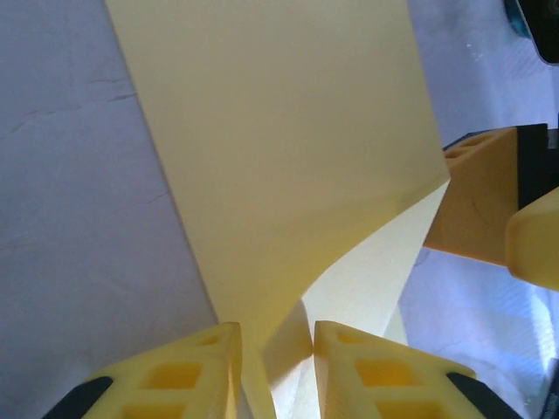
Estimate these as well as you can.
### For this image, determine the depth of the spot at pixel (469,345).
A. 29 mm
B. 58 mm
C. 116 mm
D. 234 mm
D. 234 mm

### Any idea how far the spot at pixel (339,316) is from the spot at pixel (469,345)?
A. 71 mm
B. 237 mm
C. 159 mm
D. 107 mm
C. 159 mm

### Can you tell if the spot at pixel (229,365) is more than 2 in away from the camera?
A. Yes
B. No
A. Yes

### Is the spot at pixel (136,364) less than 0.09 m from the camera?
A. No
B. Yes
B. Yes

